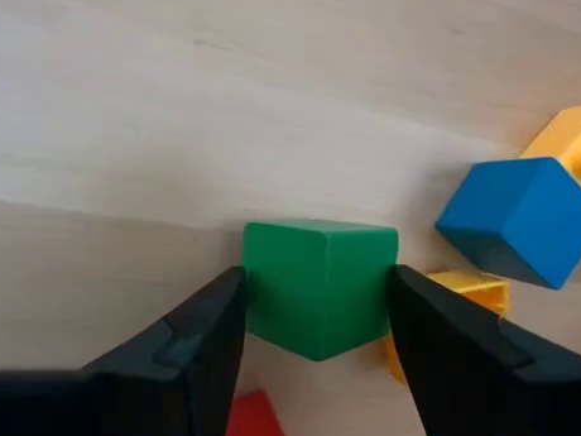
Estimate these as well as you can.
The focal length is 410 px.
Operator: If the gripper ignored the item closer to the image's bottom edge, which of the red block at 253,422 or the green block at 320,282 would it pick?
Robot: the green block
Operator: If objects are stored in an array ordered by image column, with index 0 at the left, which gets index 0: the blue block at 518,219 or the green block at 320,282?
Robot: the green block
Operator: Looking from the camera, should the label 'the blue block at 518,219 is on the right of the red block at 253,422' be rejected?
Robot: no
Operator: Sweeping upward from the bottom border of the picture, would the green block at 320,282 be reached after the red block at 253,422?
Robot: yes
